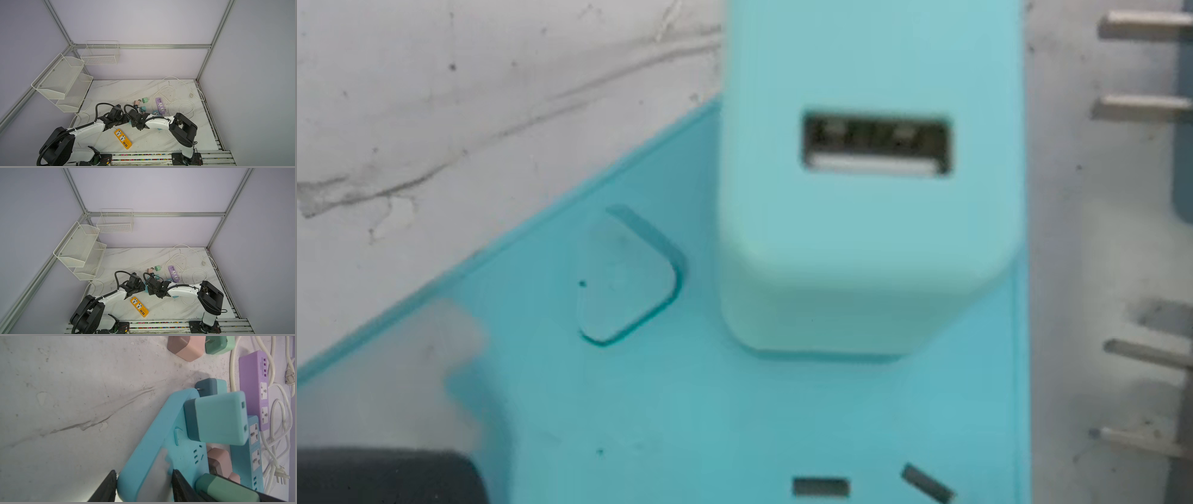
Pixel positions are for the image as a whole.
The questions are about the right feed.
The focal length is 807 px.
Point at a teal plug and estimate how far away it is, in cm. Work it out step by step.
Position in the image: (865, 77)
Edges: (723, 80), (1023, 86)
Size in the image = sqrt((1023 - 723)**2 + (86 - 80)**2) = 300 px
True size ~ 2.5 cm
Depth = focal length * true size / size in the image = 807 * 2.5 / 300 = 6.7 cm
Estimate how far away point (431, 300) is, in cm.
10.7
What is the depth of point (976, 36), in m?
0.068
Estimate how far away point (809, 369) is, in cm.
10.5
